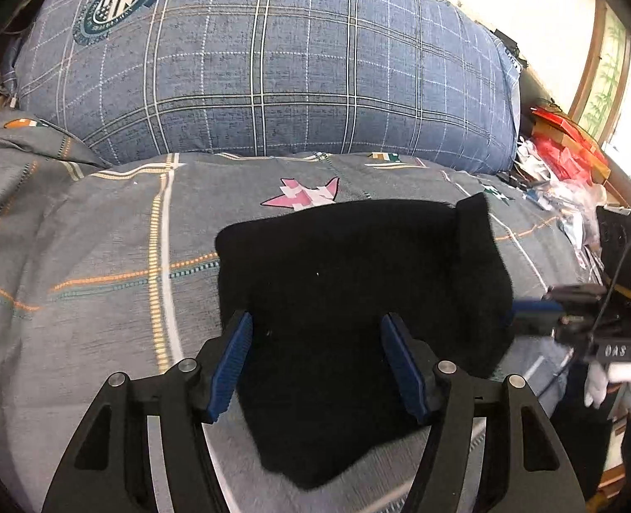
foreground pick, the spot at column 327, row 69 vs the spot at column 244, row 469 = The spot at column 244, row 469
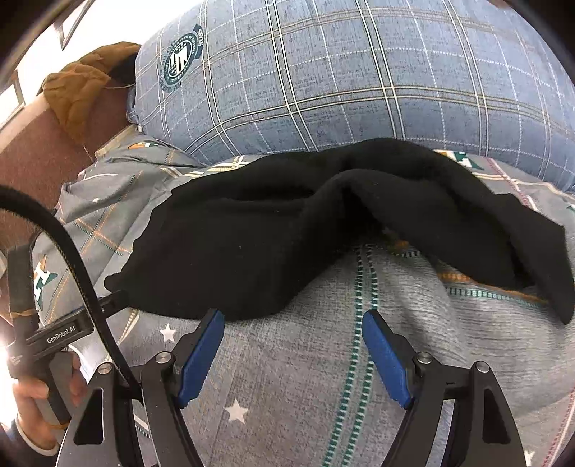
foreground pick, the spot at column 229, row 99 vs the spot at column 363, row 309 = The spot at column 363, row 309
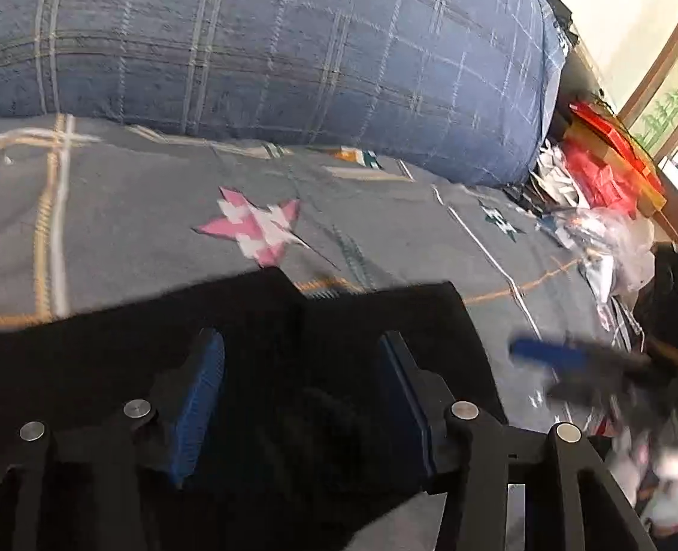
foreground pick, the spot at column 533, row 17 vs the spot at column 69, row 24 = The spot at column 69, row 24
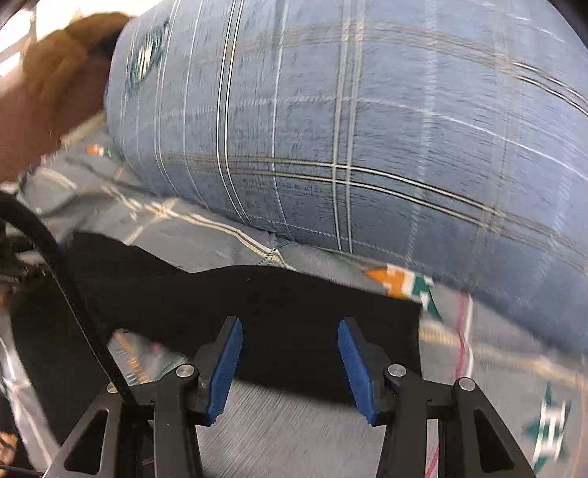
foreground pick, the spot at column 213, row 314 vs the spot at column 450, row 274 = The spot at column 213, row 314
